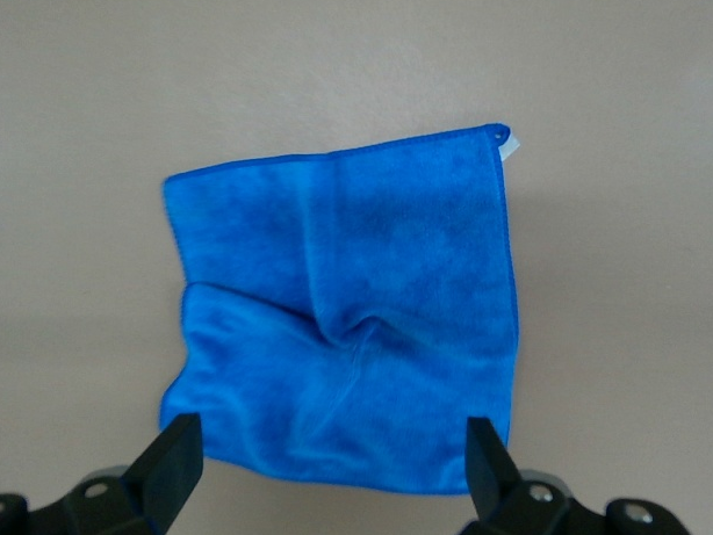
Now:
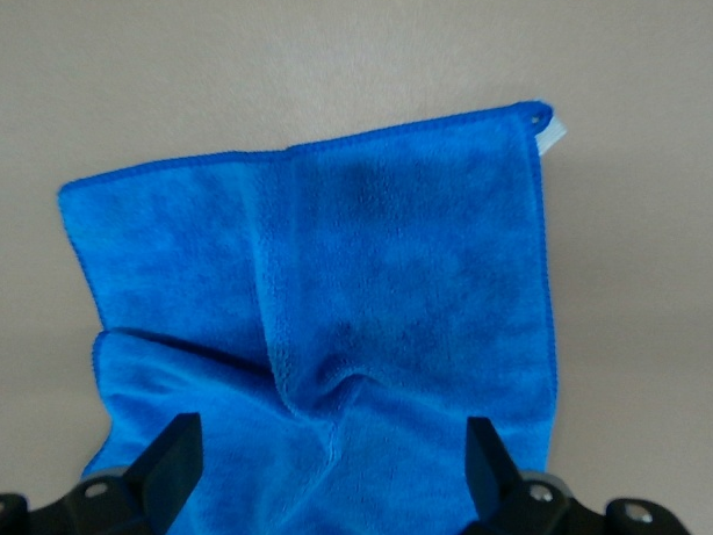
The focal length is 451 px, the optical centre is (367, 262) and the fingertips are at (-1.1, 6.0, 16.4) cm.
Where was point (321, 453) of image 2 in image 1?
[344, 376]
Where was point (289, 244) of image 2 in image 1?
[329, 218]
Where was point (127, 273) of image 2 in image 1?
[208, 241]
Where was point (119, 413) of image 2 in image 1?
[195, 347]
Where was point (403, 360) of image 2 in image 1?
[405, 308]
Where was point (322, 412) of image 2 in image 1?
[347, 341]
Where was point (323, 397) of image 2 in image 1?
[348, 330]
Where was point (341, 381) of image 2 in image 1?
[361, 320]
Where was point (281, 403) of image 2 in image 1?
[318, 333]
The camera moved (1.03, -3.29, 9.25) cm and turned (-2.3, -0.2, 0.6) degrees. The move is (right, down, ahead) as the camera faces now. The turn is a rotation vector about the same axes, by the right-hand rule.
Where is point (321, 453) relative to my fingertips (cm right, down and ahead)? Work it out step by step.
Match in image 1: (344, 376)
Lens distortion: small
Without the rotation = (344, 376) rotated by (2.3, 0.2, -0.6) degrees = (347, 357)
Disparity in y = 357 - 453 = -96 px
Pixels from centre = 357 - 262 = 95 px
Depth = (focal length * move down - pixels from centre * move ahead) / disparity = (451 * (-3.29) - 95 * 9.25) / (-96) = (-1483.79 - 878.75) / (-96) = -2362.54 / (-96) = 24.6 cm
Right of the camera = (x - centre x) * depth / focal length = (321 - 367) * 24.6 / 451 = -2.5 cm
Down from the camera = (y - centre y) * depth / focal length = (453 - 262) * 24.6 / 451 = 10.4 cm
From the fingertips = (right, down, depth) - fingertips = (-2.5, 10.4, 24.6) - (-1.1, 6.0, 16.4) = (-1.4, 4.4, 8.2) cm
Would the fingertips close on that exact spot? no
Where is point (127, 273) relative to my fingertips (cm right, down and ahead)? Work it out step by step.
Match in image 1: (208, 241)
Lens distortion: small
Without the rotation = (208, 241) rotated by (2.3, 0.2, -0.6) degrees = (209, 225)
Disparity in x = 209 - 127 = 82 px
Pixels from centre = 209 - 367 = -158 px
Depth = (focal length * move right - pixels from centre * move ahead) / disparity = (451 * 1.03 - (-158) * 9.25) / 82 = (464.53 - (-1461.5)) / 82 = 1926.03 / 82 = 23.5 cm
Right of the camera ≈ -12.7 cm
Down from the camera ≈ 0.5 cm
From the fingertips = (right, down, depth) - fingertips = (-12.7, 0.5, 23.5) - (-1.1, 6.0, 16.4) = (-11.6, -5.5, 7.1) cm
Would the fingertips close on that exact spot? no
